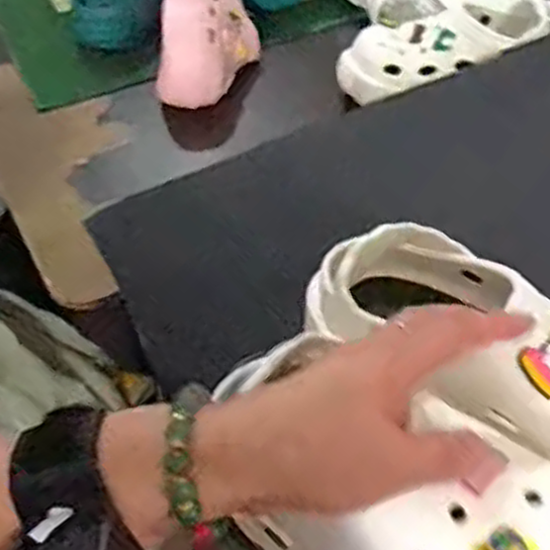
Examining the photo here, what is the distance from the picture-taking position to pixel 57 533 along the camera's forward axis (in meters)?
0.307

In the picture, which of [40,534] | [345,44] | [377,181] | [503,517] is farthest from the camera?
[345,44]

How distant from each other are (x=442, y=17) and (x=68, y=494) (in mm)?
730

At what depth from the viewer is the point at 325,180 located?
0.804 meters

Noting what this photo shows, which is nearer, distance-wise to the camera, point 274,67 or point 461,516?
point 461,516

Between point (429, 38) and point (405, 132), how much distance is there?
15.0cm

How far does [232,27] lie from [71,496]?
711 mm

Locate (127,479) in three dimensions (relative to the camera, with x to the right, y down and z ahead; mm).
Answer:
(-57, 78, 317)

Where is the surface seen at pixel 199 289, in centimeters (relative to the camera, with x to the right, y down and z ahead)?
(-7.6, 1.3, 81.3)

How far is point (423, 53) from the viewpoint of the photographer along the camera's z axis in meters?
0.867

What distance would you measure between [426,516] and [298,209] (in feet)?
1.609

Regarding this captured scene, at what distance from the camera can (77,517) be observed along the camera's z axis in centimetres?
31.1

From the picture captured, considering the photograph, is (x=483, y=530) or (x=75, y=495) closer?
(x=75, y=495)

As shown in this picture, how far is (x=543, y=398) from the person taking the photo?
420 millimetres

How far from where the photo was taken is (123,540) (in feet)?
0.942

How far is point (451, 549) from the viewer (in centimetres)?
35.2

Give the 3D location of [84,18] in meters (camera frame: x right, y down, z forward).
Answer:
(-0.251, -0.339, 1.033)

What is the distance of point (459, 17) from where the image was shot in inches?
34.54

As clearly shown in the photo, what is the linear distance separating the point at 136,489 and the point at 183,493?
0.074ft

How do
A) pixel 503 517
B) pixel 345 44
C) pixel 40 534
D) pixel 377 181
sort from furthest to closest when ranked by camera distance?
1. pixel 345 44
2. pixel 377 181
3. pixel 503 517
4. pixel 40 534

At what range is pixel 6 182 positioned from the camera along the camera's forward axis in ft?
3.874

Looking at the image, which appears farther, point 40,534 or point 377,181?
point 377,181

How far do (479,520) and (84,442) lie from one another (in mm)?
171
